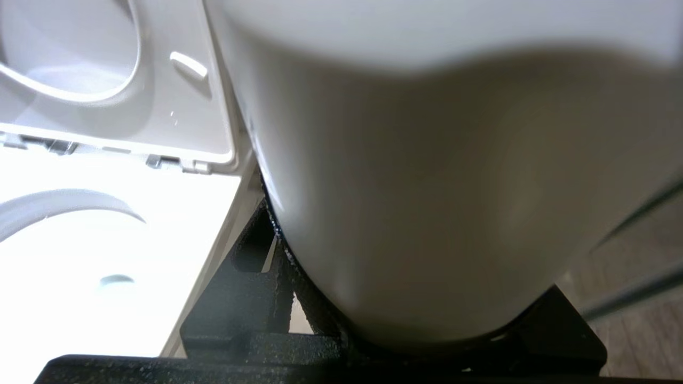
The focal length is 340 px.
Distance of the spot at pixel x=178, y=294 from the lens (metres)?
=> I'd say 0.441 metres.
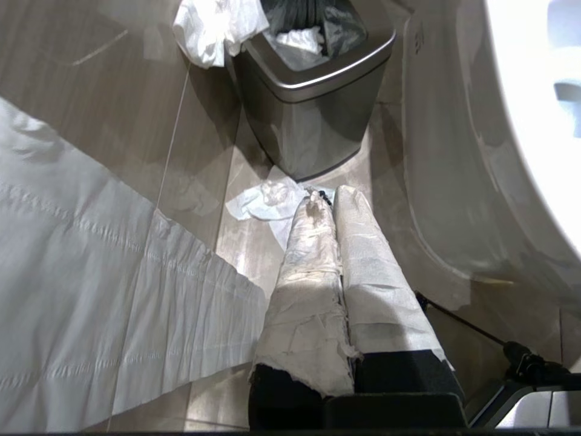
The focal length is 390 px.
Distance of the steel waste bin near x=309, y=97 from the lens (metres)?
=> I'd say 0.501 metres.
